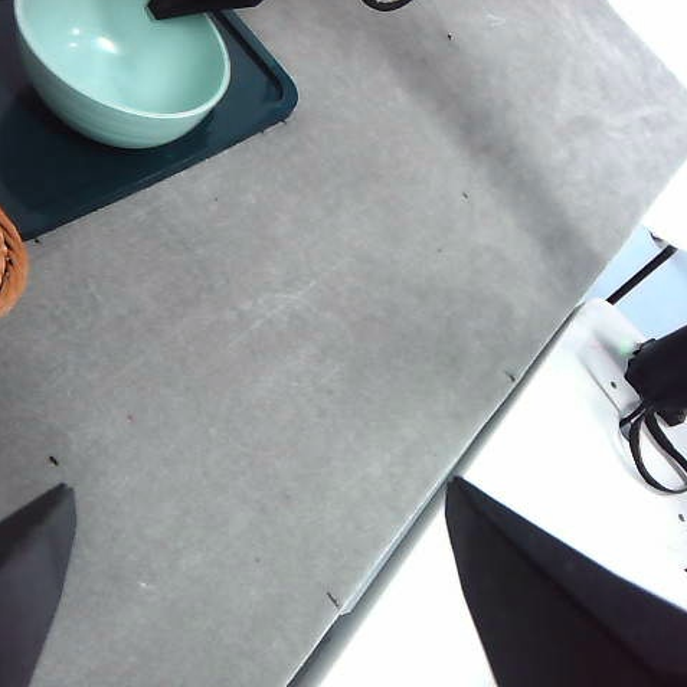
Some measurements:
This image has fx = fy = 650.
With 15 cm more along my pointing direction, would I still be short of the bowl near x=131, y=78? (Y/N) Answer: Y.
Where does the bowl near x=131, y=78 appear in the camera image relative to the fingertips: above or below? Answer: Above.
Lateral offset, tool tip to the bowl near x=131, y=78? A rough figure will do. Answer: 9 cm to the left.
